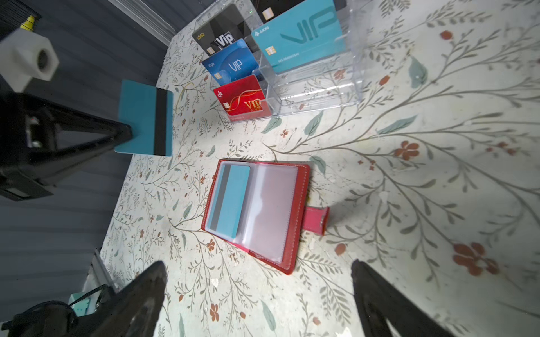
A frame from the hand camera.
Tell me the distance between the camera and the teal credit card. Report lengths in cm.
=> 21.5cm
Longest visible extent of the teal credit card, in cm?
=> 8.4cm
